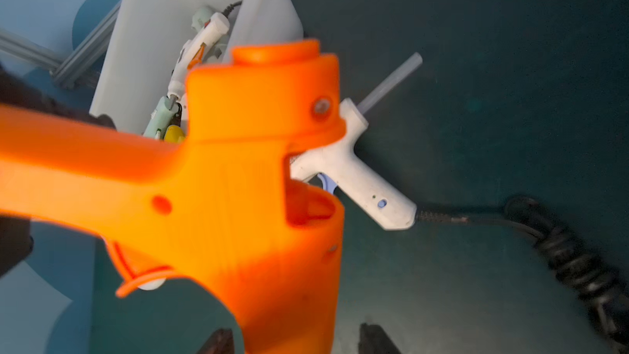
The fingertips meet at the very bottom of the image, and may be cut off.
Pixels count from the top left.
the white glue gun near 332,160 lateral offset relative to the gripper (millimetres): 45 right
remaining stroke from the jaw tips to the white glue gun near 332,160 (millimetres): 213
